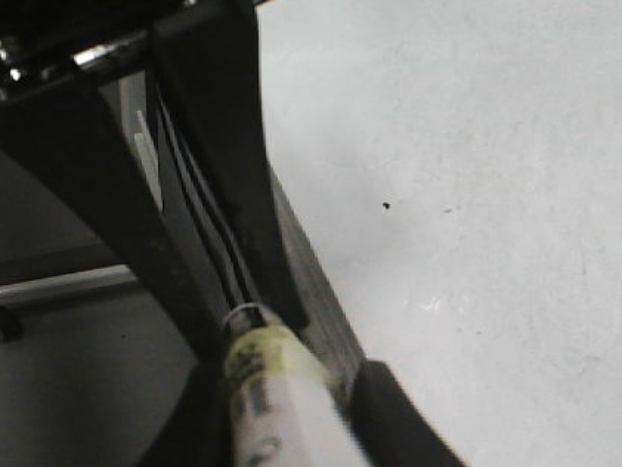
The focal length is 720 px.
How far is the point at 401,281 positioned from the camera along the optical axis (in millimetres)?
288

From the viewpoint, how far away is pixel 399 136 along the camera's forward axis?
317 mm

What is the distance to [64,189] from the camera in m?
0.145

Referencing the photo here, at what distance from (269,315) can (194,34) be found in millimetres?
61

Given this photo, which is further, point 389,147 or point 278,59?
point 278,59

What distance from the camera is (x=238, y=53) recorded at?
15.5 cm

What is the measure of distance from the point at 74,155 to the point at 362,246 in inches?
6.92

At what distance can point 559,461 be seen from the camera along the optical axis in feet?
0.763

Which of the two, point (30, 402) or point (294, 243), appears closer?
point (294, 243)

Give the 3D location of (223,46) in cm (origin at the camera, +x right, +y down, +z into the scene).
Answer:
(-1.9, -4.0, 15.3)

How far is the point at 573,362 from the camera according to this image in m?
0.242

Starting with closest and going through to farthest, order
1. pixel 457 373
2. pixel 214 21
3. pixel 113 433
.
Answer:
1. pixel 214 21
2. pixel 457 373
3. pixel 113 433

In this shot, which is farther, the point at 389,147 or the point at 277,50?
the point at 277,50

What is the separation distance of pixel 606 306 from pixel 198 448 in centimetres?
19.2

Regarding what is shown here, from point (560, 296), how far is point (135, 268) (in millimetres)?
160

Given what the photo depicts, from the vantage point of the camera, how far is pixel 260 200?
6.25 inches

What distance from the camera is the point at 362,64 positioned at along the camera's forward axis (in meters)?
0.346

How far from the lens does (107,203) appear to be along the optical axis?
148mm

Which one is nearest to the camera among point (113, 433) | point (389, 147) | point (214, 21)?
point (214, 21)

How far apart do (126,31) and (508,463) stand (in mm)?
181

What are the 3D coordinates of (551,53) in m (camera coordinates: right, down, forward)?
(0.096, -0.072, 0.291)

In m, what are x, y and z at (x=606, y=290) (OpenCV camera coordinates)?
(0.098, 0.019, 0.245)

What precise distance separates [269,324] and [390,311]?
15.5 cm
